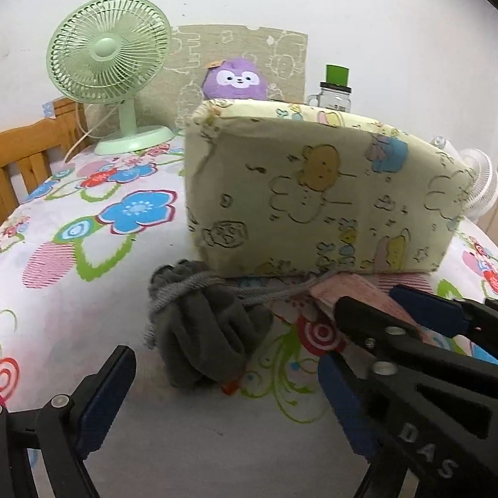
- Scanning upward from the bottom edge of the image, which of the fluffy purple plush toy or the grey drawstring pouch do you hit first?
- The grey drawstring pouch
- Advising a photographer using on-camera flash on two matching objects: which risks being overexposed, the fluffy purple plush toy or the grey drawstring pouch?
- The grey drawstring pouch
- If I tell someone to run a cable straight from the camera to one object, which needs less cable, the fluffy purple plush toy or the grey drawstring pouch?
- The grey drawstring pouch
- If the photo were rotated 90 degrees clockwise, which would be further right: the grey drawstring pouch or the fluffy purple plush toy?
- The fluffy purple plush toy
